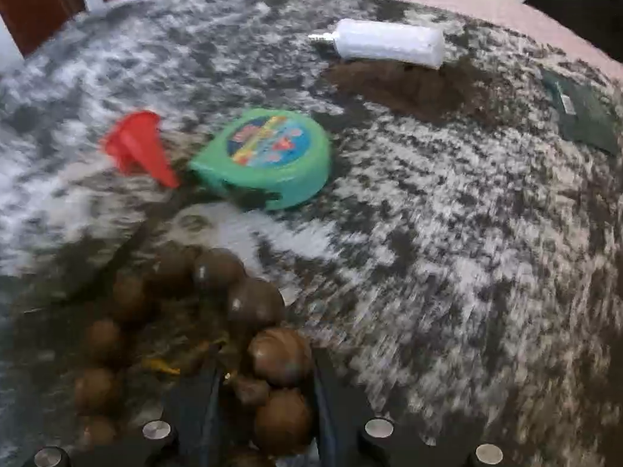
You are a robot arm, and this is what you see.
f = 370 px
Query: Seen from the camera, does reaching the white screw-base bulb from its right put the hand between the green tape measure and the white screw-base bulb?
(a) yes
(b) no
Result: (b)
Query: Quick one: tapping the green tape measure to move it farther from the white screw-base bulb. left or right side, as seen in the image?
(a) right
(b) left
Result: (a)
